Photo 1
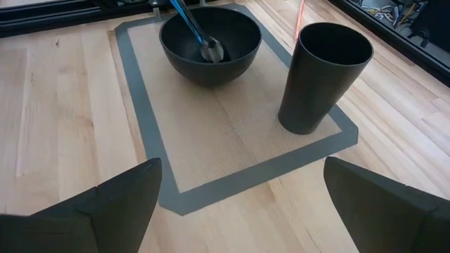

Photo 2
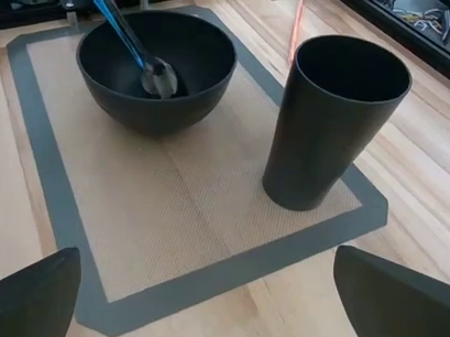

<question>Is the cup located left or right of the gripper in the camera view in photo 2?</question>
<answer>Right</answer>
